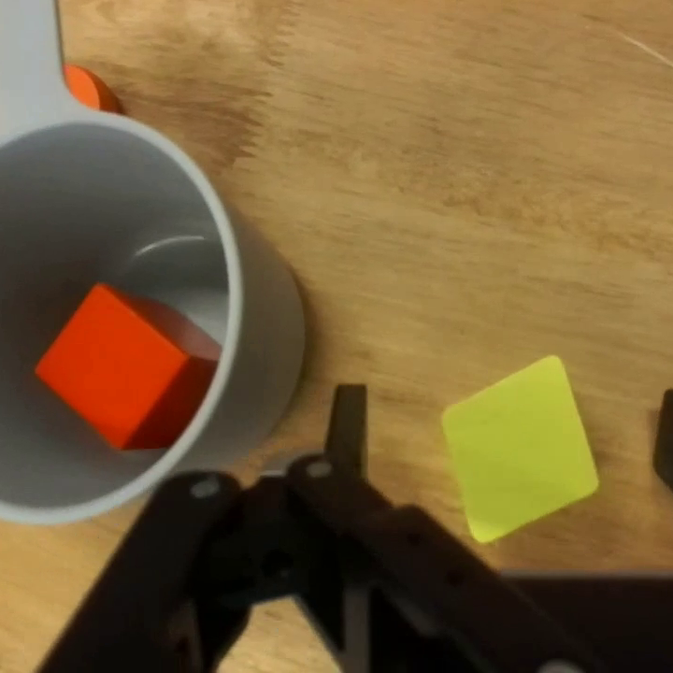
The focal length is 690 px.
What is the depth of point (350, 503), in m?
0.109
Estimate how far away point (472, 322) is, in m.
0.182
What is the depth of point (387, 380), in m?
0.185
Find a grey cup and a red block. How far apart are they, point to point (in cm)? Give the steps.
Grey cup: at (265, 327), depth ≈ 14.6 cm
Red block: at (108, 365), depth ≈ 15.8 cm
Difference in the image plane ≈ 3.9 cm
Depth difference = 15.8 − 14.6 = 1.2 cm
Straight-line distance = √(difference in the image plane² + depth difference²) = √(3.9² + 1.2²) = 4.1 cm
